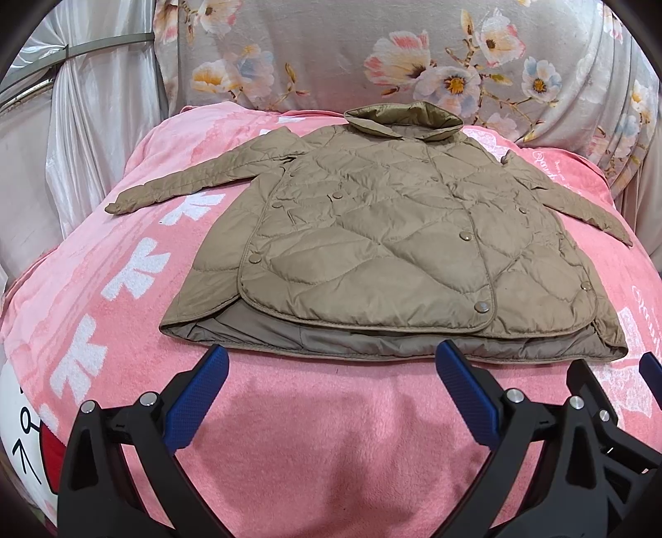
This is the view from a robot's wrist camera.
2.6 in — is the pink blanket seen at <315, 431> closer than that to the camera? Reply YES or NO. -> NO
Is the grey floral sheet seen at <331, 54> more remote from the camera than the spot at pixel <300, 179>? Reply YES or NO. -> YES
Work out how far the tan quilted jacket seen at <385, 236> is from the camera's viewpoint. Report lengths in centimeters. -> ~23.5 cm
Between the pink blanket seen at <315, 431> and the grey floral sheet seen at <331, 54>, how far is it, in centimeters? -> ~76.8 cm
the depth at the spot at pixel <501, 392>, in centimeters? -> ~6.6 cm
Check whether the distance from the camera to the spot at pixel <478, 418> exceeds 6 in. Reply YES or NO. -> NO
